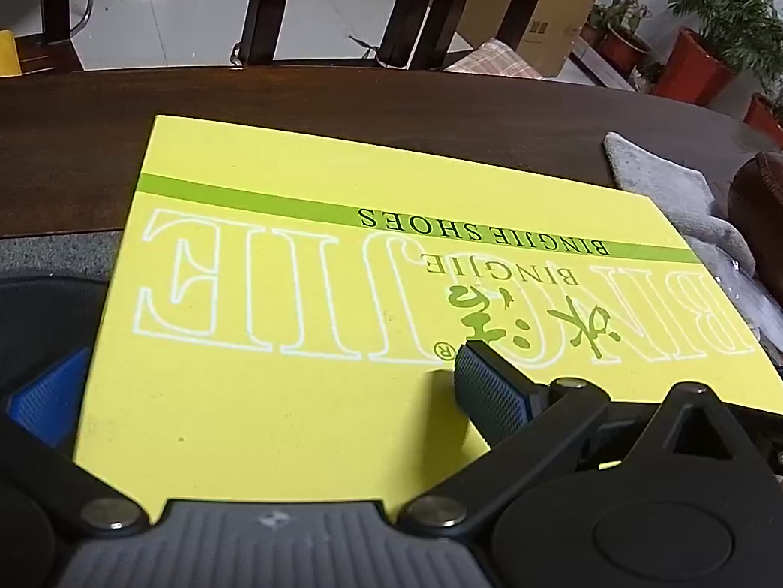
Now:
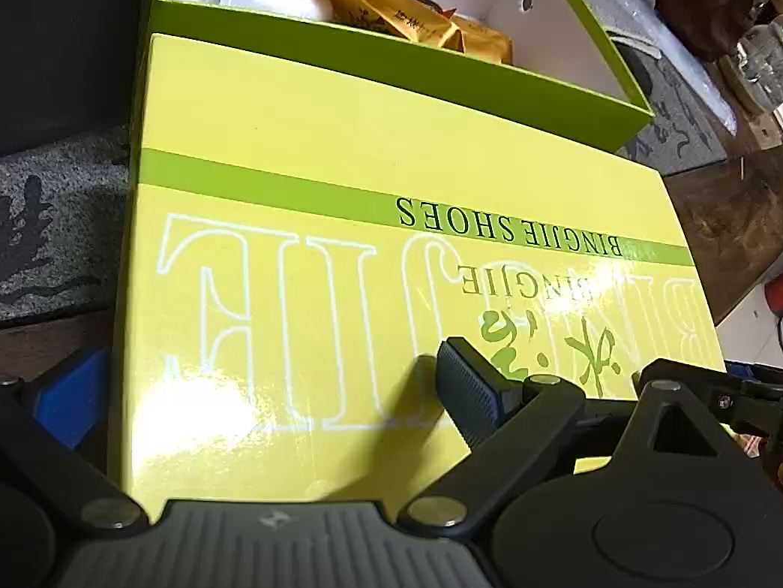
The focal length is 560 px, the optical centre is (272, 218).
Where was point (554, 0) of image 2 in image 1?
hidden
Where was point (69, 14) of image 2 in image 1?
hidden
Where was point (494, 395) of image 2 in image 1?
on the gripper
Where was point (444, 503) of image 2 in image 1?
on the gripper
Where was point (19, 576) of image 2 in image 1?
on the gripper
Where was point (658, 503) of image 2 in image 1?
on the gripper
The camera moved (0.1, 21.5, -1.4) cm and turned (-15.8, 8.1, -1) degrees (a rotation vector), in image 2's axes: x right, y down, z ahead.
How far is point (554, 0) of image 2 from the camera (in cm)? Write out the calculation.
Same point in image 1: hidden, so can't triangulate
Depth by eye ~ 34.7 cm
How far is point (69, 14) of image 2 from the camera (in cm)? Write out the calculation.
Same point in image 1: hidden, so can't triangulate
Depth by eye ~ 29.7 cm
